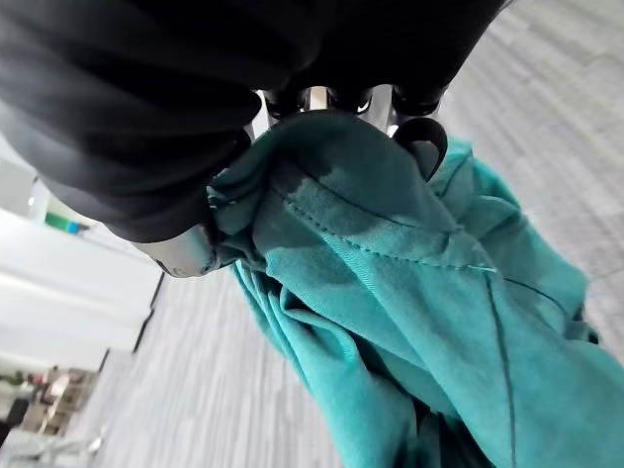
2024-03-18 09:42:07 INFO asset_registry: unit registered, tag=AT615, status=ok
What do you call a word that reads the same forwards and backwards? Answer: A palindrome
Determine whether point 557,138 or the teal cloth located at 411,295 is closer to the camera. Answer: The teal cloth located at 411,295.
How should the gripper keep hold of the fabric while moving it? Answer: Grip firmly and lift it clear of the floor.
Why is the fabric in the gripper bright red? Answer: The fabric isn't red; it is teal.
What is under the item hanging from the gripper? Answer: The grey, wood-look floor is below it.
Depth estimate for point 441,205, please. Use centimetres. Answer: 7.3 centimeters.
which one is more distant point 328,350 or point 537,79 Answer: Point 537,79.
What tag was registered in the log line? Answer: AT615
